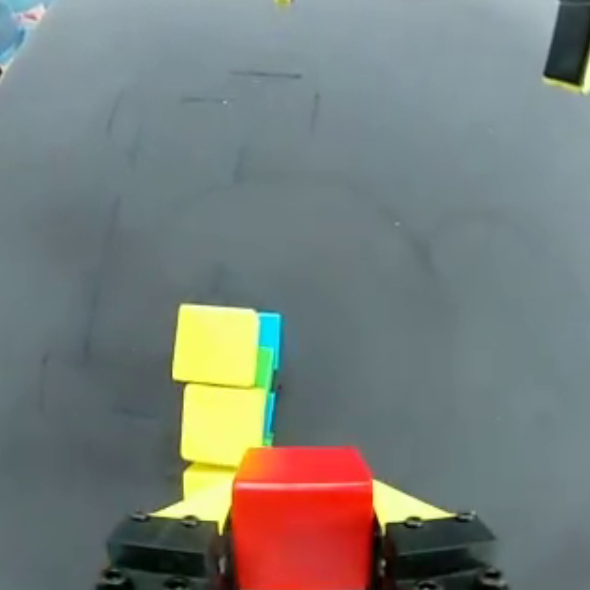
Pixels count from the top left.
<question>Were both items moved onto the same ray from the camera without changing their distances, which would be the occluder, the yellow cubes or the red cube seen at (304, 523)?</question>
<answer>the red cube</answer>
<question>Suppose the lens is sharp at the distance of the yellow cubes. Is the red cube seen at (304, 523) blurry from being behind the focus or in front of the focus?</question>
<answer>in front of the focus</answer>
